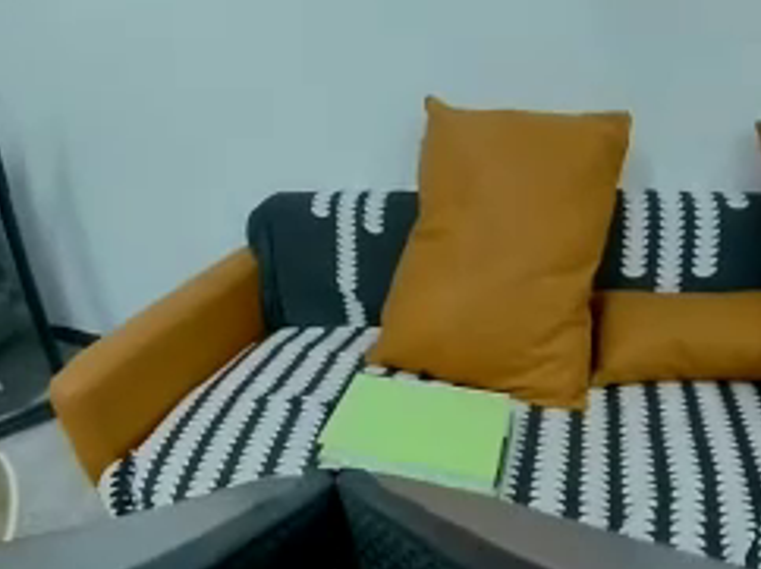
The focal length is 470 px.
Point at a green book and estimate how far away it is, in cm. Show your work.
Position in the image: (416, 425)
Endpoints: (335, 415), (504, 449)
Size in pixels = √((504 − 335)² + (449 − 415)²) = 172 px
True size ≈ 24.3 cm
Distance from the camera = focal length × true size / size in pixels = 470 × 24.3 / 172 = 66.4 cm
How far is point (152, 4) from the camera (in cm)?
112.0
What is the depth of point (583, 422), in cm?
66.7
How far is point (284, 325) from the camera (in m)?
1.12
